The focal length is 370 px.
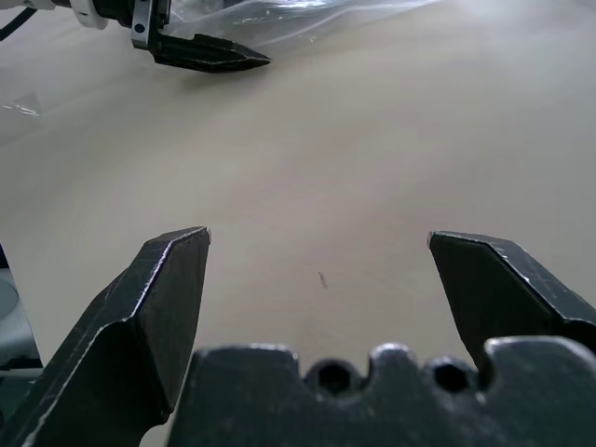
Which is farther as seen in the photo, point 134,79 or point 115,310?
point 134,79

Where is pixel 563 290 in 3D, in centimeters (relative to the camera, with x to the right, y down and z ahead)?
(4.8, 1.2, 6.4)

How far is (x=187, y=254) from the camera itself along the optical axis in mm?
83

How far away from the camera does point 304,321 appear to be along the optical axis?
0.485 feet

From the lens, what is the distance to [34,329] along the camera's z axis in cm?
16.5

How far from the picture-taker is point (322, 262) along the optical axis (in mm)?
164

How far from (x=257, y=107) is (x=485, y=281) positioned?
19.6cm

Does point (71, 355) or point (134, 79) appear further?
point (134, 79)

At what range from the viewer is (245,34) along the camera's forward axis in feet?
0.933

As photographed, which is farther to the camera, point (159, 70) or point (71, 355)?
point (159, 70)

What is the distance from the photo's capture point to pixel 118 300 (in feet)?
0.202

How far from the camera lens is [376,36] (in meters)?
0.267

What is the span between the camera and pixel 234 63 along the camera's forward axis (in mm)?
260

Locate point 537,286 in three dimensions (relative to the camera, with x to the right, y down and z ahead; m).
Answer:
(0.044, 0.011, 0.065)

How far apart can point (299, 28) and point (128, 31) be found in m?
0.147

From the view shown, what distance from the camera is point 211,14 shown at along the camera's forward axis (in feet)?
0.959

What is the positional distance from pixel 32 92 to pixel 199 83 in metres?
0.130

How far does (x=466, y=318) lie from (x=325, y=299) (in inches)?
2.90

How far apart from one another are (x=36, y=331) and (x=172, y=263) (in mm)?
136

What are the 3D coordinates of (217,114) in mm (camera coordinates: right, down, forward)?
(-50, -71, 241)

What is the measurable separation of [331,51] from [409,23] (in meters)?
0.064
